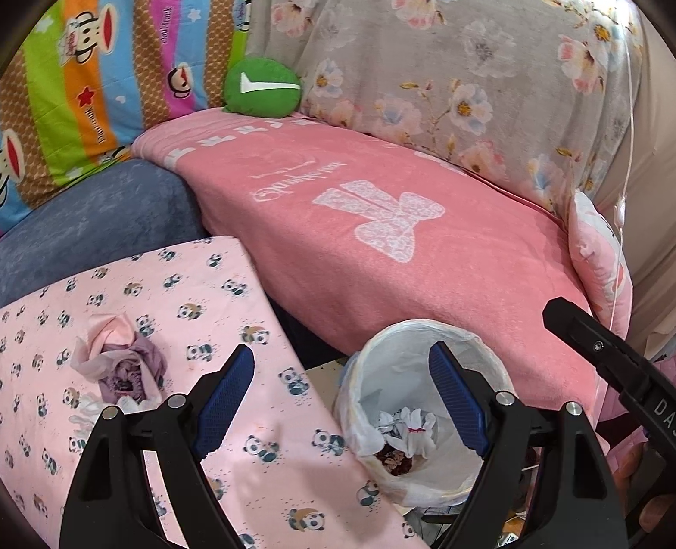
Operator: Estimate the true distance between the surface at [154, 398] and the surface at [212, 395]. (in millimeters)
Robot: 222 mm.
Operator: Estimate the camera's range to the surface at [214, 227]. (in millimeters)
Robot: 607 mm.
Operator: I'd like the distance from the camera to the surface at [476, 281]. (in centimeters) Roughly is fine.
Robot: 41 cm.
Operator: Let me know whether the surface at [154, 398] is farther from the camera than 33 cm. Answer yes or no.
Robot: No.
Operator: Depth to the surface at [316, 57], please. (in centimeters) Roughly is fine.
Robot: 81 cm.
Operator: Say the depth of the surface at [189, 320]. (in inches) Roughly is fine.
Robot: 12 in.
